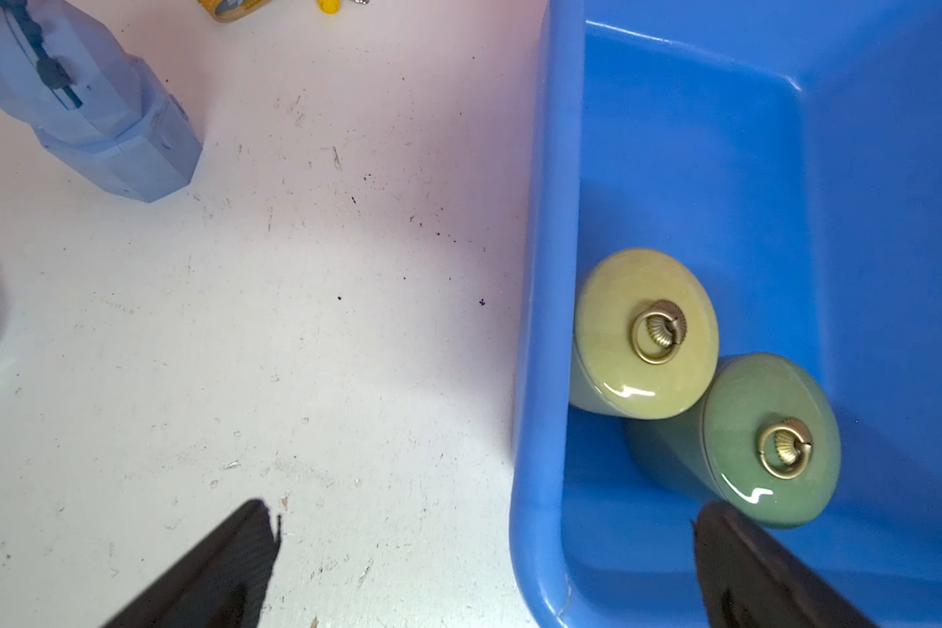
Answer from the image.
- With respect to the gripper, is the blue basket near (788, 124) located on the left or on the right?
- Right.
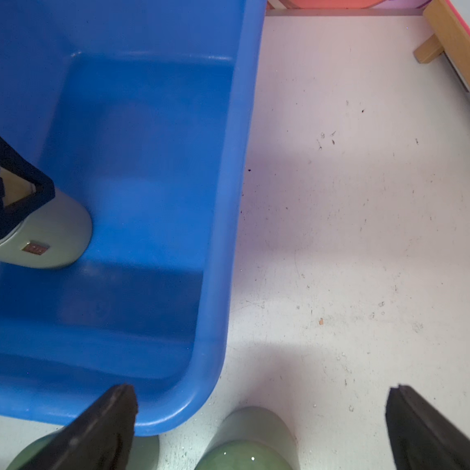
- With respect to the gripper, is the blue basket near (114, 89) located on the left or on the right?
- Left.
